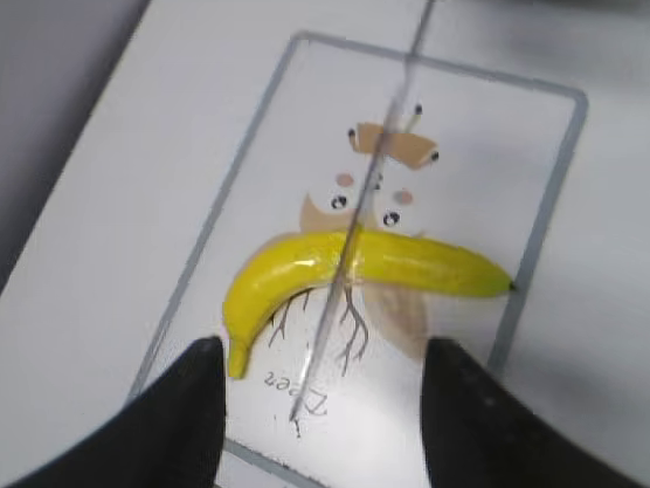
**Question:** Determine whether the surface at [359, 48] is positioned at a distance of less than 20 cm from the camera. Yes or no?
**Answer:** no

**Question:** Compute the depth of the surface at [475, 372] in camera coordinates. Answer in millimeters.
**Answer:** 103 mm

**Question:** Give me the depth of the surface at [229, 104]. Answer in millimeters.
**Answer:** 452 mm

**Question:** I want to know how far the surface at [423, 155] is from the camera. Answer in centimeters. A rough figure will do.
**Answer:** 40 cm

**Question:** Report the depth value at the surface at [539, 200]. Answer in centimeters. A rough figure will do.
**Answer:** 37 cm

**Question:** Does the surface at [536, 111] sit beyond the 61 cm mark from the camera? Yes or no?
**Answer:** no

